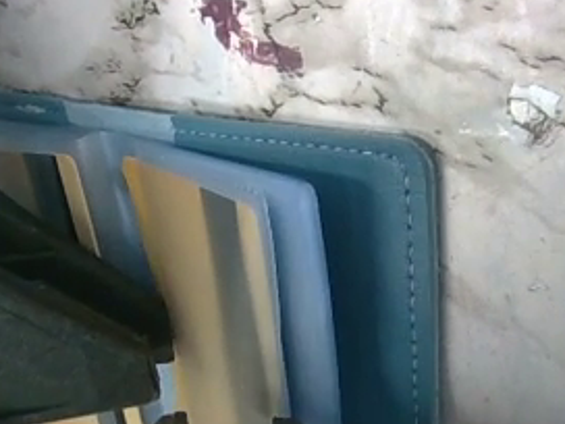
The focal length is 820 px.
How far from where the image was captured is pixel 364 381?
0.495ft

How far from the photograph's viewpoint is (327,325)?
143mm

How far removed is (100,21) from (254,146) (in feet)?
0.162

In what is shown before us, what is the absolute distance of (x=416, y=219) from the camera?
131mm

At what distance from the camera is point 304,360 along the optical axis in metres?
0.148

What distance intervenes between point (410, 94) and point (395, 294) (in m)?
0.034

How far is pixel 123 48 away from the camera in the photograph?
0.175 metres

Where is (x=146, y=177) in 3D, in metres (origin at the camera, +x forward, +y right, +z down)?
(0.168, -0.028, -0.007)

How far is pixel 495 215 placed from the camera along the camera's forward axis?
123 mm

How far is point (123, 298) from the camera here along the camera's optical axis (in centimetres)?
17.7

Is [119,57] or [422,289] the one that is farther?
[119,57]

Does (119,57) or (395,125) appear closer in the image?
(395,125)

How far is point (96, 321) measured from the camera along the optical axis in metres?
0.164

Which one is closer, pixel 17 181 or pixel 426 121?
pixel 426 121

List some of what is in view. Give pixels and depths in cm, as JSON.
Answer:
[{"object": "card", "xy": [204, 283], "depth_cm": 16.2}, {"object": "holder", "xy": [391, 302], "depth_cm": 14.0}]

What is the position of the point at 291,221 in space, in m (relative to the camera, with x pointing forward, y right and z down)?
(0.138, 0.002, 0.002)

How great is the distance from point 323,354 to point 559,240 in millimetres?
48

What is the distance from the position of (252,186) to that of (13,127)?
0.294ft
